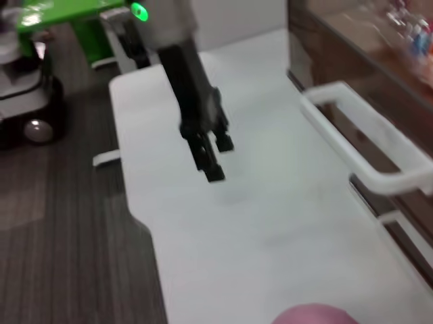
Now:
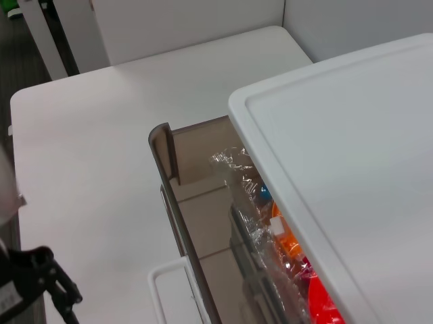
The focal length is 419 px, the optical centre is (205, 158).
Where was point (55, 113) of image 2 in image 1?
[153, 89]
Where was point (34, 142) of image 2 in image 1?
[136, 112]
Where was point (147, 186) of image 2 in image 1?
[251, 138]
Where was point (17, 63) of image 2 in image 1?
[102, 105]
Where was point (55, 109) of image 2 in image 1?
[153, 86]
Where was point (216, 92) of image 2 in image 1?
hidden
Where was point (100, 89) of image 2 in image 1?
hidden
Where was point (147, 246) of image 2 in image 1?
[258, 188]
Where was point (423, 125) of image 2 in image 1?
out of view
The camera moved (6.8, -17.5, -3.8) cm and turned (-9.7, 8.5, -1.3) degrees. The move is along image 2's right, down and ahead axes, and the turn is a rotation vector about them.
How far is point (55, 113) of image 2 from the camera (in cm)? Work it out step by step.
Match in image 1: (153, 89)
Lens distortion: small
Corrected for the turn = (153, 89) rotated by (9.7, -8.5, 1.3) degrees = (87, 8)
Shift in y = 8 - 113 = -105 px
Pixels from centre = 8 - 158 = -150 px
Depth = (focal length * move down - pixels from centre * move ahead) / shift = (419 * (-17.5) - (-150) * (-3.8)) / (-105) = (-7332.5 - 570) / (-105) = -7902.5 / (-105) = 75.3 cm
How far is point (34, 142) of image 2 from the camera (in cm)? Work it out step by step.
Match in image 1: (136, 112)
Lens distortion: small
Corrected for the turn = (136, 112) rotated by (9.7, -8.5, 1.3) degrees = (68, 32)
Shift in y = 32 - 142 = -110 px
Pixels from centre = 32 - 158 = -126 px
Depth = (focal length * move down - pixels from centre * move ahead) / shift = (419 * (-17.5) - (-126) * (-3.8)) / (-110) = (-7332.5 - 478.8) / (-110) = -7811.3 / (-110) = 71.0 cm
